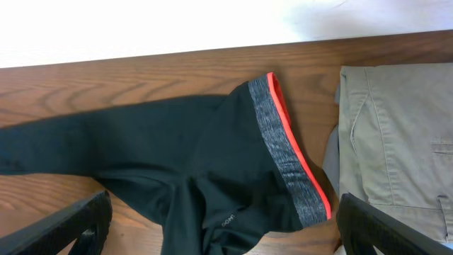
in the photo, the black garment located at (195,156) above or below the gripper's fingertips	above
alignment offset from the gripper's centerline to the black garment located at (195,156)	left: 5.5 cm, then down: 15.6 cm
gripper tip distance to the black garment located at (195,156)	33.3 cm
